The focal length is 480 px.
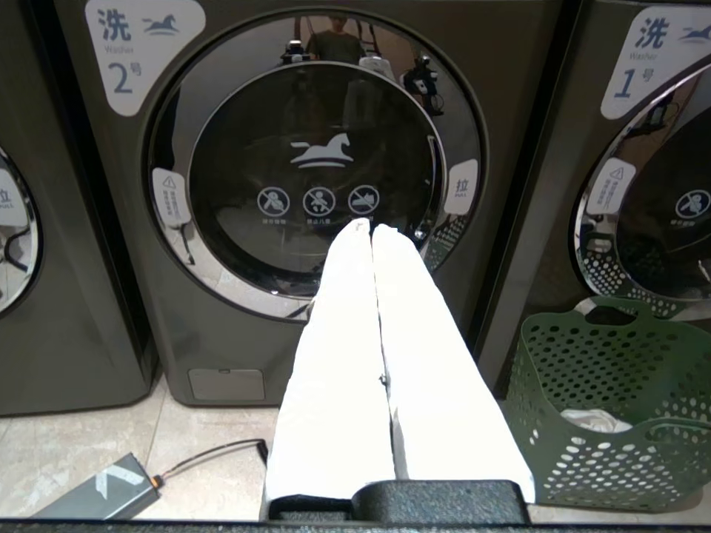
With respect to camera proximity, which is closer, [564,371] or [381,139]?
[381,139]

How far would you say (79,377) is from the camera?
3.285 ft

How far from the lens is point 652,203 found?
842mm

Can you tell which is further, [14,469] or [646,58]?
[14,469]

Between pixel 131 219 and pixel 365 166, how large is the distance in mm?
391

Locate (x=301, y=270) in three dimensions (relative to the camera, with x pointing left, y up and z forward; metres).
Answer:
(0.099, -0.007, 0.886)

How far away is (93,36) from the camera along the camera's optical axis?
596mm

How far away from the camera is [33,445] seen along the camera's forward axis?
3.294 ft

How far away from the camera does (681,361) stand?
1013 millimetres

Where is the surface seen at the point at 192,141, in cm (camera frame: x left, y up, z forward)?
(24.0, 18.4, 70.3)

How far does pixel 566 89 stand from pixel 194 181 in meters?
0.578

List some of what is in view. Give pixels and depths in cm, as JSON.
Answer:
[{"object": "small grey box", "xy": [104, 495], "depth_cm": 88.5}]

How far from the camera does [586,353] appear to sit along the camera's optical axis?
3.397 feet

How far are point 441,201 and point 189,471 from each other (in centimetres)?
74.2

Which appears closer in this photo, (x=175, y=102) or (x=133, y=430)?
(x=175, y=102)

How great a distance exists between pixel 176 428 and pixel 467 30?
0.959 m

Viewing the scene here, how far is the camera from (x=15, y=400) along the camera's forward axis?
1.011 m

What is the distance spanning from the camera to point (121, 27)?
593mm
